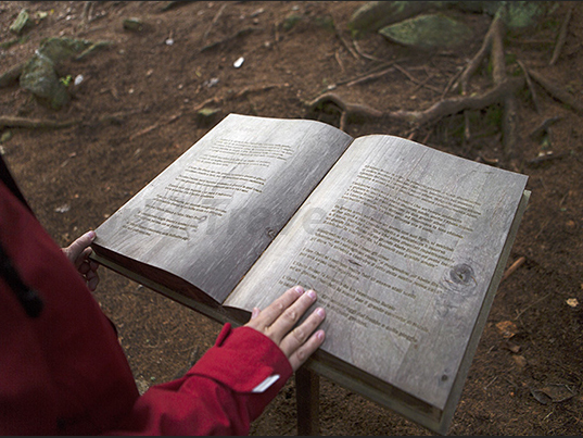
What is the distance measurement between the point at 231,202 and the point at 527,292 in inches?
85.4

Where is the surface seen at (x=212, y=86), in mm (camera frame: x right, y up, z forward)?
(-901, 1509, 4712)

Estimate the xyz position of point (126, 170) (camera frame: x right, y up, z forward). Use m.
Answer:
(-1.61, 0.48, 4.06)

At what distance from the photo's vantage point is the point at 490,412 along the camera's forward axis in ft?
7.29

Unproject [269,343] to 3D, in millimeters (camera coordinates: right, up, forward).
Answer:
(-59, -340, 1124)

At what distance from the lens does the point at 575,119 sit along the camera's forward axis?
3545 mm

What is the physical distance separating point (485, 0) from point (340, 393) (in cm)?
425

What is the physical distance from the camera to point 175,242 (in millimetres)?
1462

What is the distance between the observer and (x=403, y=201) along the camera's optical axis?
1510 mm

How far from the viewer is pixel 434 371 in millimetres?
1078

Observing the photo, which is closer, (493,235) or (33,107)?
(493,235)

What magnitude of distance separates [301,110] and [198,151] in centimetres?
229

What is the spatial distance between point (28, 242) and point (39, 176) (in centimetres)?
401

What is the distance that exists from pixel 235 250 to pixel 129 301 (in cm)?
200

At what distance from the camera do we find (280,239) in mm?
1484

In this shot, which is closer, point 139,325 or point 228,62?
point 139,325

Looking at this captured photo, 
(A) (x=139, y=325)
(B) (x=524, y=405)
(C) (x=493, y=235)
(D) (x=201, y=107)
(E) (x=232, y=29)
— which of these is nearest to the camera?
(C) (x=493, y=235)

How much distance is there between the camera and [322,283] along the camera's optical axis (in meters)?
1.29

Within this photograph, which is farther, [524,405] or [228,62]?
[228,62]

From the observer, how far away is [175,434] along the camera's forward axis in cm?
96

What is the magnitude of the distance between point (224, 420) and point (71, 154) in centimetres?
416

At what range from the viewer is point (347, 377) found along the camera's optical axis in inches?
46.7

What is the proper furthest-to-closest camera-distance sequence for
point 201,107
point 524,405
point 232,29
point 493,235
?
point 232,29 > point 201,107 > point 524,405 > point 493,235
